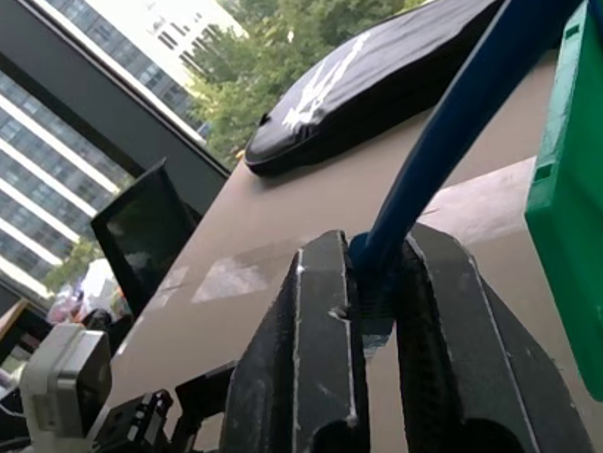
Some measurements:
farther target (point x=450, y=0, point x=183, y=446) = Point x=450, y=0.
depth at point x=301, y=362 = 0.07 metres.
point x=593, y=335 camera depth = 0.17 metres.
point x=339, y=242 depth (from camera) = 0.09 metres.
